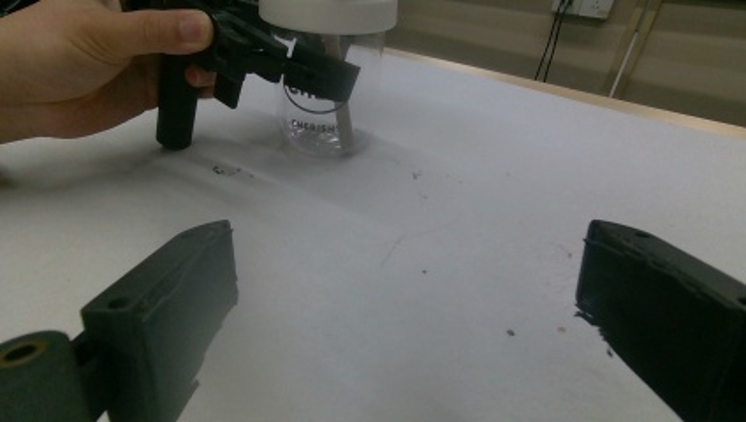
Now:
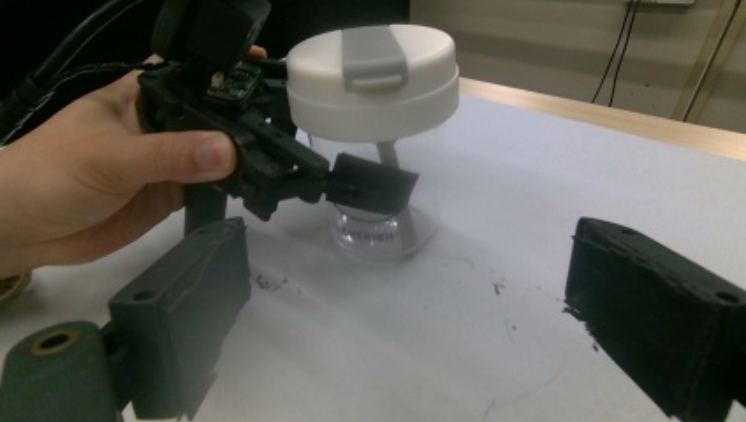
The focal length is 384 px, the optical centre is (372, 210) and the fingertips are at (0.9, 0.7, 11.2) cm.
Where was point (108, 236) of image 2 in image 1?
[93, 111]
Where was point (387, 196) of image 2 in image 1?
[335, 80]
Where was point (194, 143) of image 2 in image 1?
[178, 16]
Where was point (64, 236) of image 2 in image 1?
[58, 101]
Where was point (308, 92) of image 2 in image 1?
out of view
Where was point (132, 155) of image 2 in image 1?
[123, 23]
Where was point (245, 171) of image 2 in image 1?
[220, 44]
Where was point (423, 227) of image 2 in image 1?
[358, 136]
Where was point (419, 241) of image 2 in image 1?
[356, 145]
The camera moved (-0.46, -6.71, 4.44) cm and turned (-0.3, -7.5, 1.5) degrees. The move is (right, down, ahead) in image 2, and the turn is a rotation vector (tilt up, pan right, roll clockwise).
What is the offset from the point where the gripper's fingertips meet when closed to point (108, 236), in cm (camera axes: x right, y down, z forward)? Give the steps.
Same point in image 1: (93, 111)
Lens distortion: small
Without the rotation = (93, 111) rotated by (0.3, 7.5, -1.5) degrees = (161, 123)
Parallax in y = 123 - 236 = -113 px
Pixels from centre = 123 - 210 = -87 px
Depth = (focal length * move down - pixels from centre * move ahead) / parallax = (384 * (-6.71) - (-87) * 4.44) / (-113) = (-2576.64 - (-386.28)) / (-113) = -2190.36 / (-113) = 19.4 cm
Right of the camera: about -13.5 cm
Down from the camera: about 1.3 cm
From the fingertips = (right, down, depth) - fingertips = (-13.5, 1.3, 19.4) - (0.9, 0.7, 11.2) = (-14.4, 0.6, 8.2) cm
Between the fingers? no
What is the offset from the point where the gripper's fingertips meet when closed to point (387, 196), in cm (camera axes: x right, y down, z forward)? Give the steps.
Same point in image 1: (335, 80)
Lens distortion: small
Without the rotation = (335, 80) rotated by (0.3, 7.5, -1.5) degrees = (382, 79)
Parallax in y = 79 - 196 = -117 px
Pixels from centre = 79 - 210 = -131 px
Depth = (focal length * move down - pixels from centre * move ahead) / parallax = (384 * (-6.71) - (-131) * 4.44) / (-117) = (-2576.64 - (-581.64)) / (-117) = -1995 / (-117) = 17.1 cm
Right of the camera = (x - centre x) * depth / focal length = (387 - 372) * 17.1 / 384 = 0.7 cm
Down from the camera = (y - centre y) * depth / focal length = (196 - 210) * 17.1 / 384 = -0.6 cm
From the fingertips = (right, down, depth) - fingertips = (0.7, -0.6, 17.1) - (0.9, 0.7, 11.2) = (-0.2, -1.3, 5.9) cm
Between the fingers? no
